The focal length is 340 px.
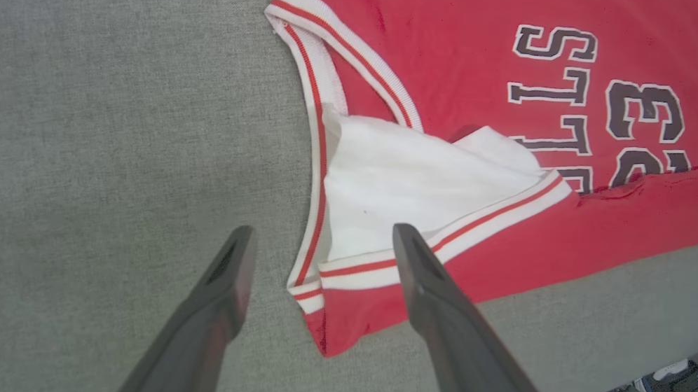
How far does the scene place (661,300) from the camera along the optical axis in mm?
278

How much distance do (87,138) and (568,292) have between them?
0.307 meters

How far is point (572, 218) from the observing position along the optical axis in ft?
0.763

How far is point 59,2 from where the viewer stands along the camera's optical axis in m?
0.153

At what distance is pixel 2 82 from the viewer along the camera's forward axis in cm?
14.6

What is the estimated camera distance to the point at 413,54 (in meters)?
0.205

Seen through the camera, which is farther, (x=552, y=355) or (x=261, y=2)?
(x=552, y=355)

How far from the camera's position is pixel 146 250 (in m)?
0.164

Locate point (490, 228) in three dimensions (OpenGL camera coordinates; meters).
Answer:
(0.085, -0.020, -0.214)

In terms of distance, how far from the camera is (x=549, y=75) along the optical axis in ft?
0.776

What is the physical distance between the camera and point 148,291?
0.165 metres

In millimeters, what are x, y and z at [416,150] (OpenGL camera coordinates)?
(36, 25, -187)

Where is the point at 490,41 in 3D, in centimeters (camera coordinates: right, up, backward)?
(9.3, 10.1, -22.4)

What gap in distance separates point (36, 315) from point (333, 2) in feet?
0.729

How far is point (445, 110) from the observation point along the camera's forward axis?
21.1 centimetres

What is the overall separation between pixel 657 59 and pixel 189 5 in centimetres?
34.9

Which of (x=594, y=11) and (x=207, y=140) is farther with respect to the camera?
(x=594, y=11)

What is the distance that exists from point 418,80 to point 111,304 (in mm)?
204

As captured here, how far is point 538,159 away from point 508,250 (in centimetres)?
6.2

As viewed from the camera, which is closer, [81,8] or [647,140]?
[81,8]

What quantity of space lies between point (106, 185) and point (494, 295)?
0.231 meters
